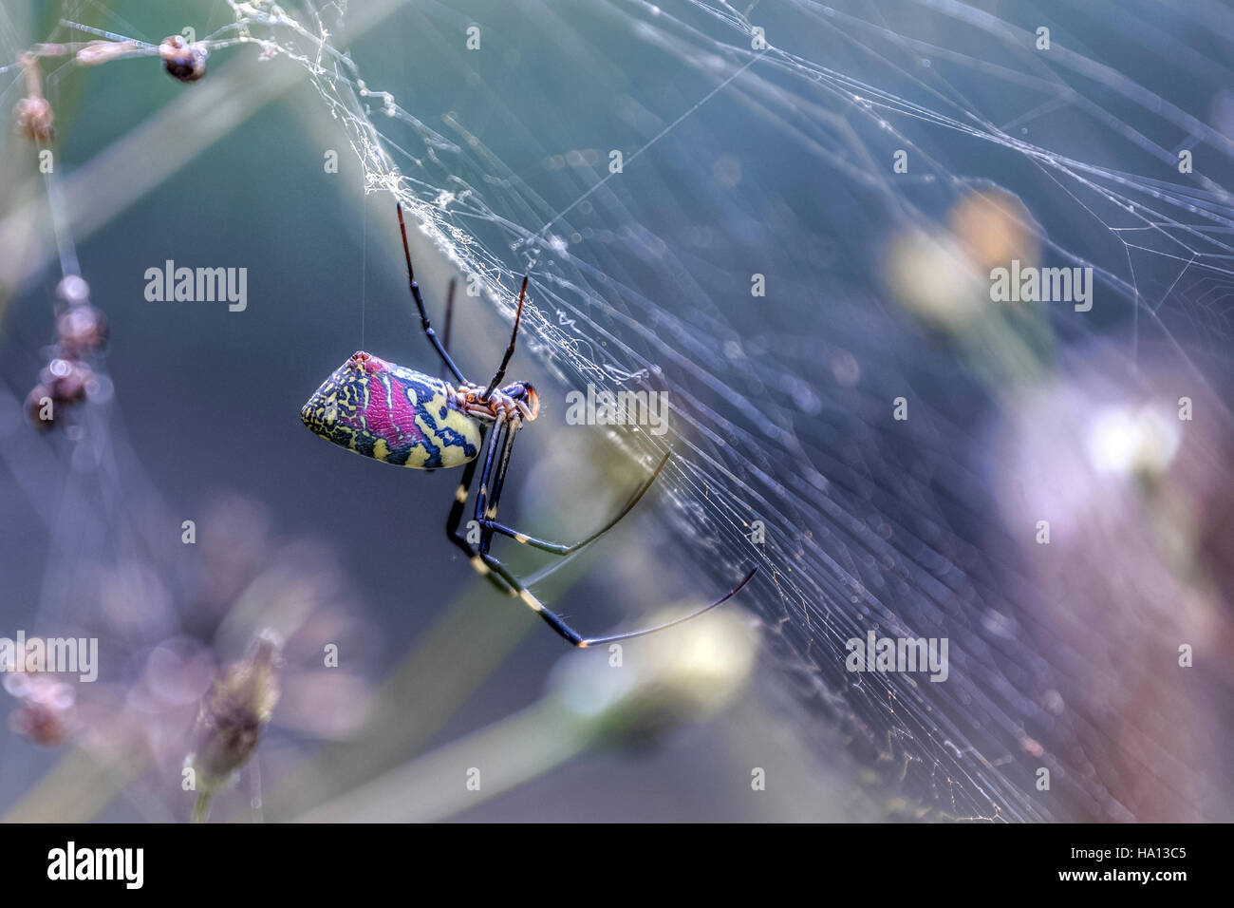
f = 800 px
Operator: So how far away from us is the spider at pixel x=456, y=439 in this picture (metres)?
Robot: 0.097
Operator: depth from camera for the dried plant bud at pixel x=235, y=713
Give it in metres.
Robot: 0.071
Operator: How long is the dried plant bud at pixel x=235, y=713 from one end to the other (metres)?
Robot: 0.015
